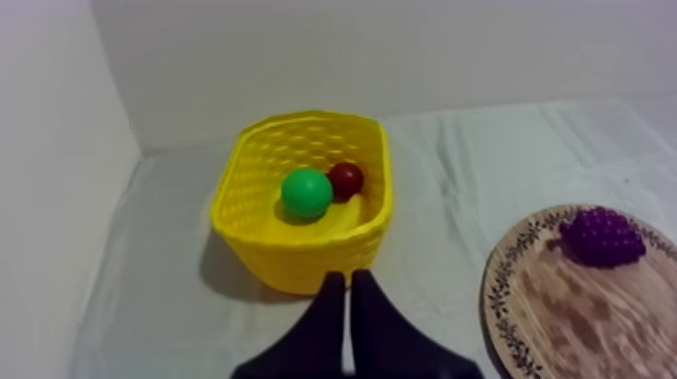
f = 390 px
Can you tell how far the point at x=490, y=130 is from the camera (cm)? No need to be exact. About 63 centimeters.
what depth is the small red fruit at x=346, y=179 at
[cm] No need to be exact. About 52 centimeters.
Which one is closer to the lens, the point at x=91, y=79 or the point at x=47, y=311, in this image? The point at x=47, y=311.
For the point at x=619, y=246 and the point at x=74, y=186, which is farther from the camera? The point at x=74, y=186.
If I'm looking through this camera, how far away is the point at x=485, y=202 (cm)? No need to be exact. About 51 centimeters.
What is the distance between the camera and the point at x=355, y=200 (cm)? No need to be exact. About 53 centimeters.
